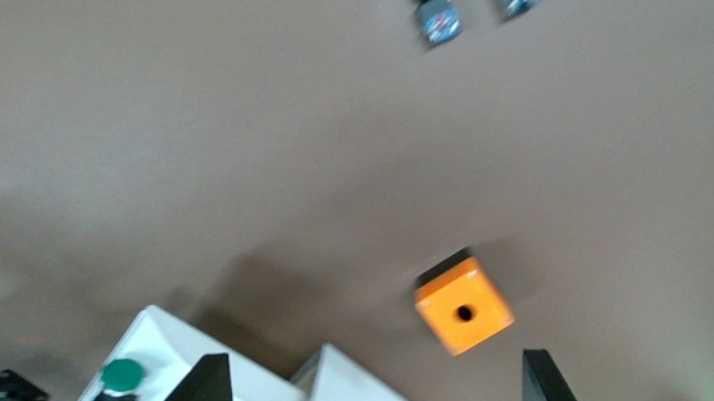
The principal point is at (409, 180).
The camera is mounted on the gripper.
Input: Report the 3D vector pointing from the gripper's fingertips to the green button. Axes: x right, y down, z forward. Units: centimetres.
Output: (-26.0, 12.5, 29.9)
